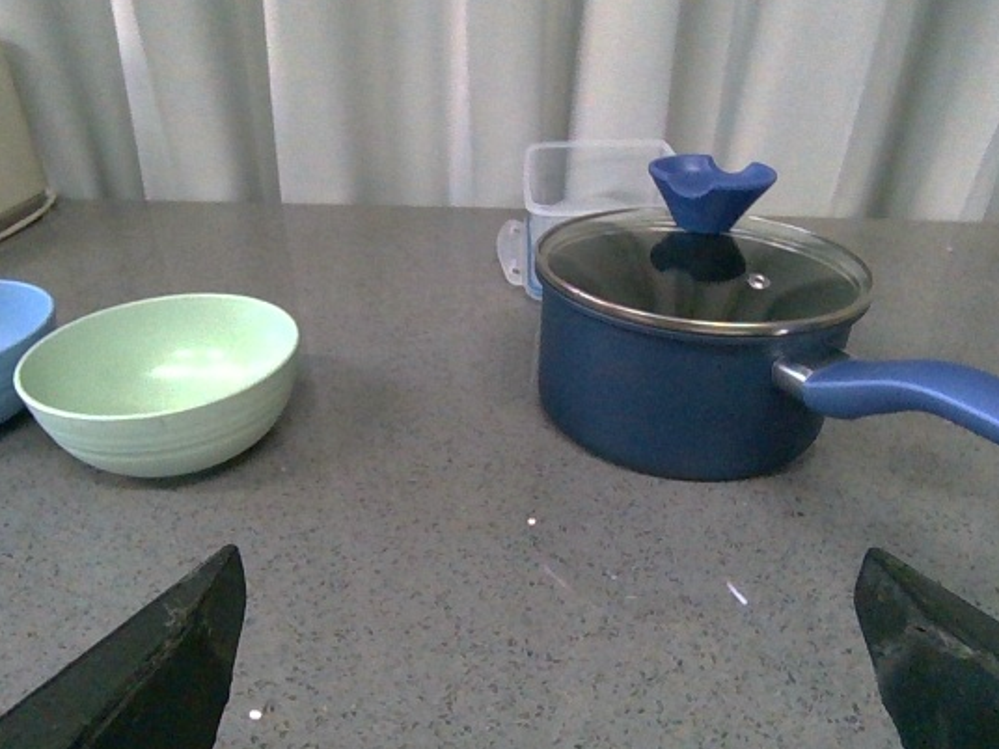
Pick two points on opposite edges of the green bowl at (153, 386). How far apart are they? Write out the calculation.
Physical size ≈ 12.7 cm
Edge pixels: (15, 385), (291, 385)
Apparent size = 291 − 15 = 276 px
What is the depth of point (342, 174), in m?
0.78
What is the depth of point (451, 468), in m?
0.38
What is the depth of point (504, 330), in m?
0.53
